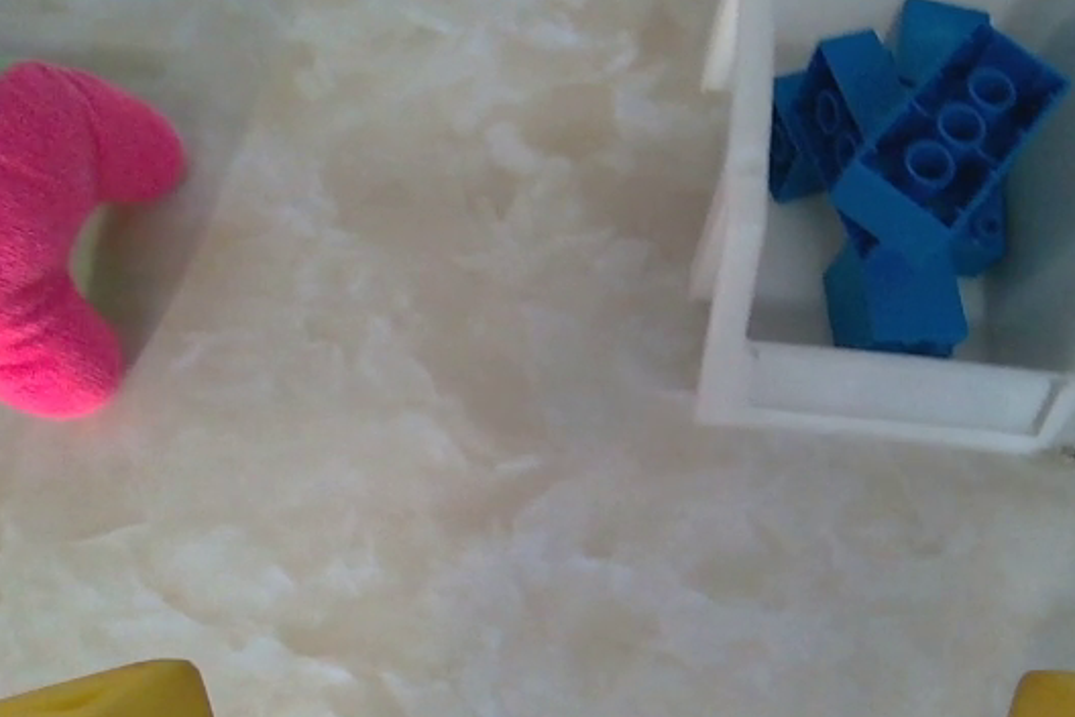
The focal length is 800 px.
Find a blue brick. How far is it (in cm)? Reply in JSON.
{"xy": [921, 180], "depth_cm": 20.3}
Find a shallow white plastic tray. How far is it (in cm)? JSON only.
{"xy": [1059, 316], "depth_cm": 24.6}
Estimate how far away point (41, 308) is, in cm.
22.7
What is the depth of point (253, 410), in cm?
26.7
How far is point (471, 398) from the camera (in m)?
0.272
